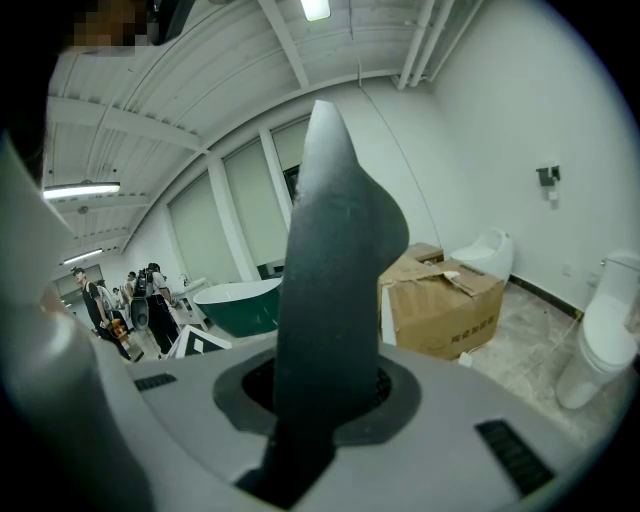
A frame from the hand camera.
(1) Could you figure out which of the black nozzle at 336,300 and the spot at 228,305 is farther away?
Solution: The spot at 228,305 is farther.
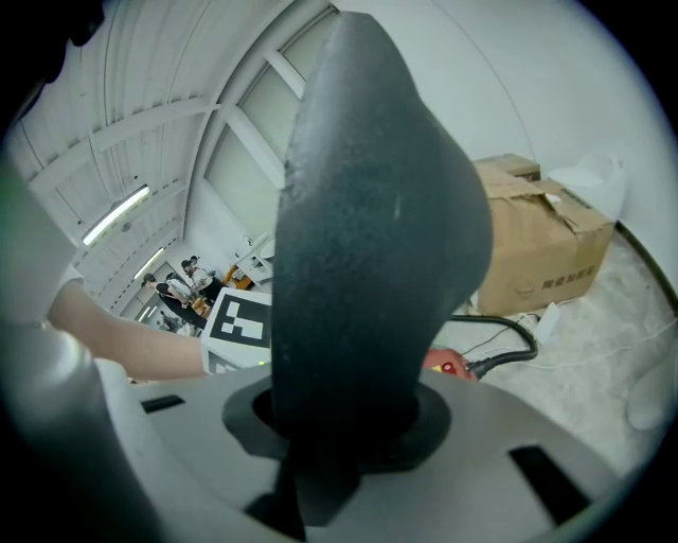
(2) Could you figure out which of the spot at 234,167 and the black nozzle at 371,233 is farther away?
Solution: The spot at 234,167 is farther.
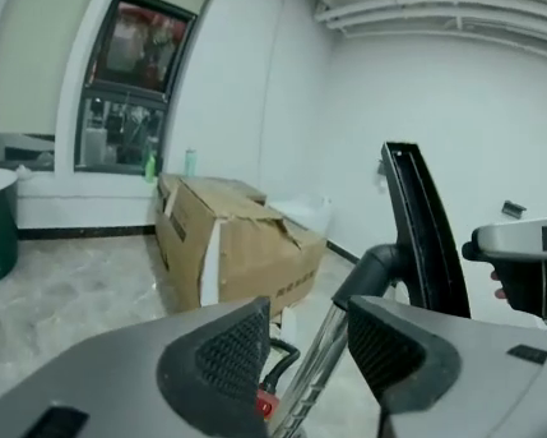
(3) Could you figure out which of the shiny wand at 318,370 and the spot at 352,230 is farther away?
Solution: The spot at 352,230 is farther.
